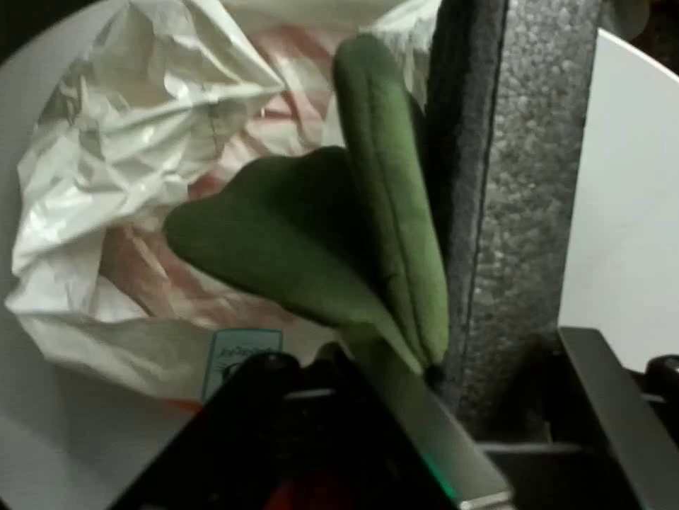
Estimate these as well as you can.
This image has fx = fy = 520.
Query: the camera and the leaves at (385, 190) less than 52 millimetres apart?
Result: No
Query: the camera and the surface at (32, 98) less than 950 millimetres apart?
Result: Yes
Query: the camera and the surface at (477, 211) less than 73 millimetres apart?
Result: No
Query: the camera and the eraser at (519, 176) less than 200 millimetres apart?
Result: Yes
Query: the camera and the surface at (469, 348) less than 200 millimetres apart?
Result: Yes
